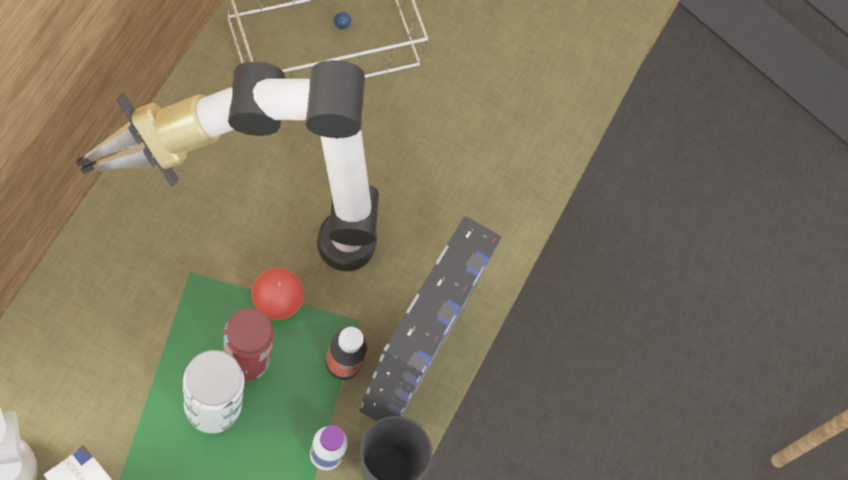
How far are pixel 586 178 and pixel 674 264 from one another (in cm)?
26.6

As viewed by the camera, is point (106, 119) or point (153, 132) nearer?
point (153, 132)

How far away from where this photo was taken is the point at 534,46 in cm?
217.0

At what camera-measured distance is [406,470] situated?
1903 mm

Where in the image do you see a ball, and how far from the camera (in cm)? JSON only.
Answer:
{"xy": [342, 20], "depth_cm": 211.0}

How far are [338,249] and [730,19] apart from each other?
1700 mm

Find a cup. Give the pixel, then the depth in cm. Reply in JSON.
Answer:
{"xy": [395, 450], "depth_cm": 191.0}

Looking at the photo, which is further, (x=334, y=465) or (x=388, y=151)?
(x=388, y=151)

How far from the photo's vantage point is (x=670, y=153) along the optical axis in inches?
126.72

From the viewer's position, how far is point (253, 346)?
179.8 cm

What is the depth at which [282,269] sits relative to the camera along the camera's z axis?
75.92 inches

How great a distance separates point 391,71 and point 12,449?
79.0 cm

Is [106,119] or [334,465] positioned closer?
[334,465]

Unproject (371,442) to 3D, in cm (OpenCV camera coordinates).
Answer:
(-6.7, 26.0, 186.4)

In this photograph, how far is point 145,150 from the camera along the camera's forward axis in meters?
1.76

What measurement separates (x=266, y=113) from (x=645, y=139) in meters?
1.70

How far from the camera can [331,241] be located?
1.97 meters

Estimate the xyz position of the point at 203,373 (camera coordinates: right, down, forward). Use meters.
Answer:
(-0.269, 0.163, 1.768)

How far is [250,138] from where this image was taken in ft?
6.72
